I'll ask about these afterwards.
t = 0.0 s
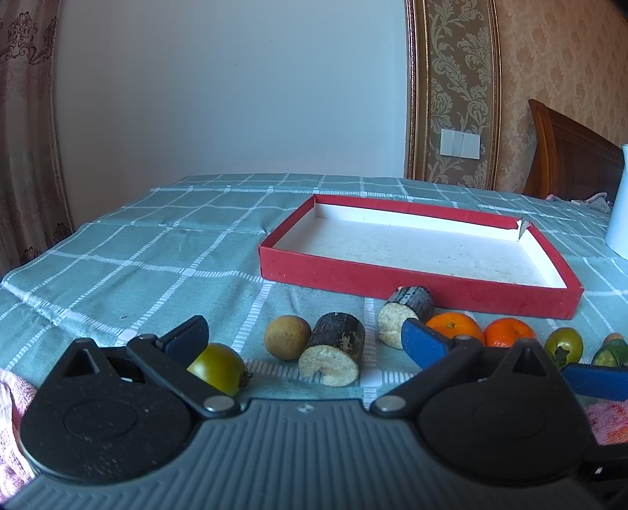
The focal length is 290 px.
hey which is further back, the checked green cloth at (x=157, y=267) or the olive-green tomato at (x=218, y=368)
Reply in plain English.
Measured from the camera, the farther of the checked green cloth at (x=157, y=267) and the olive-green tomato at (x=218, y=368) is the checked green cloth.

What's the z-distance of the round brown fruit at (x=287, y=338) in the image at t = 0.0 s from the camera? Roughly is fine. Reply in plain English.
The depth of the round brown fruit at (x=287, y=338) in the image at t = 0.0 s is 17 cm.

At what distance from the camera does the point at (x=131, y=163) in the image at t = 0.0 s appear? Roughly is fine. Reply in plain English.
The point at (x=131, y=163) in the image at t = 0.0 s sits 85 cm from the camera.

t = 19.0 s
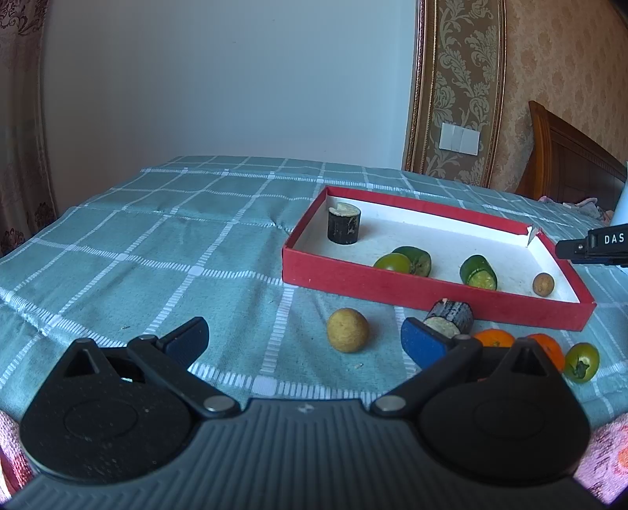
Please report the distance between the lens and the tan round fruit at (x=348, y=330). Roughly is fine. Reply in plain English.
The range from the camera to the tan round fruit at (x=348, y=330) is 17 cm.

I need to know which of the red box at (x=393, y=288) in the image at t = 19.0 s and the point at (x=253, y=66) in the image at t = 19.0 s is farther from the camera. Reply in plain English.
Given the red box at (x=393, y=288) in the image at t = 19.0 s and the point at (x=253, y=66) in the image at t = 19.0 s, the farther one from the lens is the point at (x=253, y=66) in the image at t = 19.0 s.

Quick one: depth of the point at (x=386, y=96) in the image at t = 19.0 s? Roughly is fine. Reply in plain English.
The estimated depth of the point at (x=386, y=96) in the image at t = 19.0 s from the camera is 80 cm.

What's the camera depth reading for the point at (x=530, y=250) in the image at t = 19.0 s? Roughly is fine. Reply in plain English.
The camera's distance to the point at (x=530, y=250) in the image at t = 19.0 s comes out to 33 cm.

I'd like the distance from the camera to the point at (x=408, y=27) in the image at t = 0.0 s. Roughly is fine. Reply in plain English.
The photo places the point at (x=408, y=27) in the image at t = 0.0 s at a depth of 67 cm.

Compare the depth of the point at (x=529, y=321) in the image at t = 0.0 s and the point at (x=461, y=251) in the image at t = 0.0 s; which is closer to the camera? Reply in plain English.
Between the point at (x=529, y=321) in the image at t = 0.0 s and the point at (x=461, y=251) in the image at t = 0.0 s, the one closer to the camera is the point at (x=529, y=321) in the image at t = 0.0 s.

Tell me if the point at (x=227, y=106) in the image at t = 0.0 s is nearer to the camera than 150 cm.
yes

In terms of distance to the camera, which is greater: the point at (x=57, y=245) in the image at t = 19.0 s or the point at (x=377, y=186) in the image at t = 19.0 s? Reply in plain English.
Of the point at (x=57, y=245) in the image at t = 19.0 s and the point at (x=377, y=186) in the image at t = 19.0 s, the more remote from the camera is the point at (x=377, y=186) in the image at t = 19.0 s.

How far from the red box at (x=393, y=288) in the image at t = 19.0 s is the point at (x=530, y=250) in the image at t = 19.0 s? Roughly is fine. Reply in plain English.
The segment joining the point at (x=530, y=250) in the image at t = 19.0 s and the red box at (x=393, y=288) in the image at t = 19.0 s has a length of 28 cm.

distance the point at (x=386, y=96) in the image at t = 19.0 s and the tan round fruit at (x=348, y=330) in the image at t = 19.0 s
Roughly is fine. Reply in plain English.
The direct distance between the point at (x=386, y=96) in the image at t = 19.0 s and the tan round fruit at (x=348, y=330) in the image at t = 19.0 s works out to 84 cm.

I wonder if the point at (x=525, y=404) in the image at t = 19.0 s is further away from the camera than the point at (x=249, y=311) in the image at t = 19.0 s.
no

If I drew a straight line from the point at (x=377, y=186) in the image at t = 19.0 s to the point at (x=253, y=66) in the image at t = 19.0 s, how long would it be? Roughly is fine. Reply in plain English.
A straight line from the point at (x=377, y=186) in the image at t = 19.0 s to the point at (x=253, y=66) in the image at t = 19.0 s would be 55 cm long.

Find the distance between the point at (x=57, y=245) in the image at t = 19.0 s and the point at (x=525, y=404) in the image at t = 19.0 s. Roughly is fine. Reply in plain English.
The distance of the point at (x=57, y=245) in the image at t = 19.0 s from the point at (x=525, y=404) in the image at t = 19.0 s is about 42 cm.

